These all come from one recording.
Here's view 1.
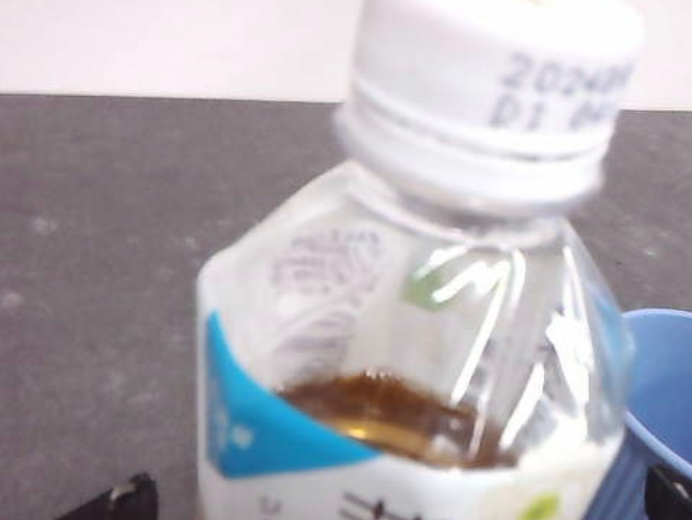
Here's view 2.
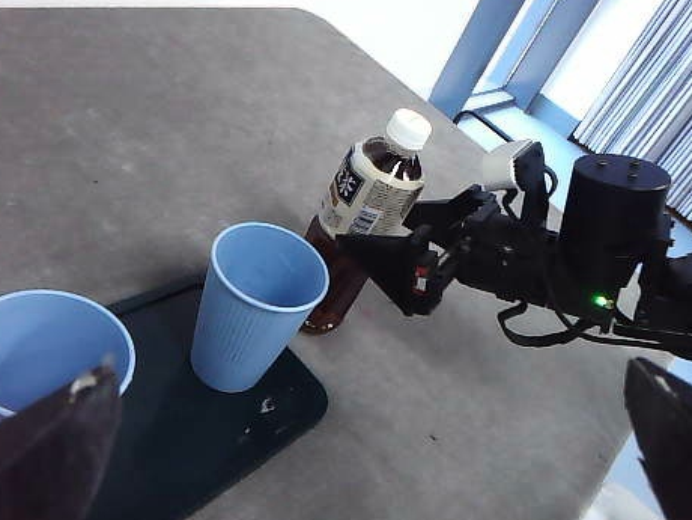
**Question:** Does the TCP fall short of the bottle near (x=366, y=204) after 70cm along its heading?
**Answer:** No

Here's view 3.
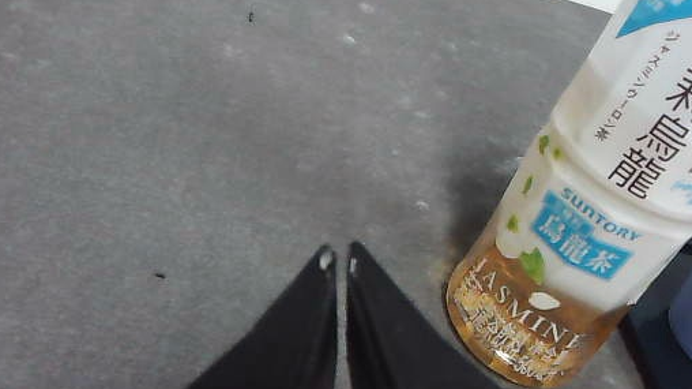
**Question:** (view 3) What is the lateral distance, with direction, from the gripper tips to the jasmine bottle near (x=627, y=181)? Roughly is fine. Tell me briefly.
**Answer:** Best guess: 9cm right.

